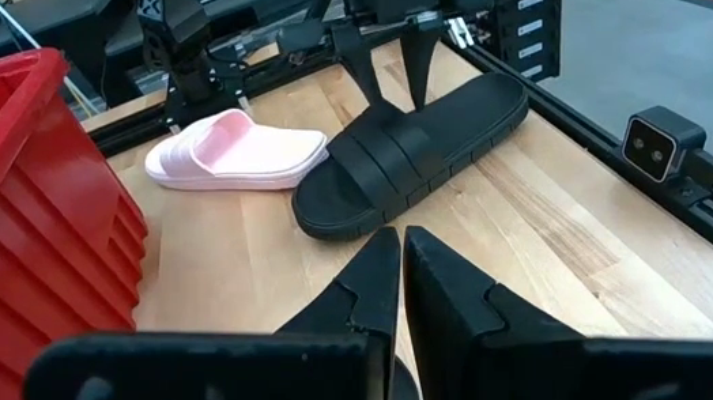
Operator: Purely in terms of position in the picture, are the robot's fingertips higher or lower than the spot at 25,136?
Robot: Lower.
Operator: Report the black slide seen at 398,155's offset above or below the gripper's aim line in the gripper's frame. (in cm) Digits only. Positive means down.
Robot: 6.3
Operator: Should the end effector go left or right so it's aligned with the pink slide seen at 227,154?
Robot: left
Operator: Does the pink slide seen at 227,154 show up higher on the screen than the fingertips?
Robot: Yes.
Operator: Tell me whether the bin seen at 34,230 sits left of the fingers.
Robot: Yes.
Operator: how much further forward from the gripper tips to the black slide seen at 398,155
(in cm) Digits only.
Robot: 27.2
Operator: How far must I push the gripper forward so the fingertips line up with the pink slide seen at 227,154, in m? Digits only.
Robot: 0.400
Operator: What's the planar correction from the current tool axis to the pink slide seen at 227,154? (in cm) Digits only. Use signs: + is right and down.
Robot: [-16.9, 10.3]
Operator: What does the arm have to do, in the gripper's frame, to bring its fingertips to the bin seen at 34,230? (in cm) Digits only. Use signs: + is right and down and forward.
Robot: [-23.7, 8.6, 17.3]
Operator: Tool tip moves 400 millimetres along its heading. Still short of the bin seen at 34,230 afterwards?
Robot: No.
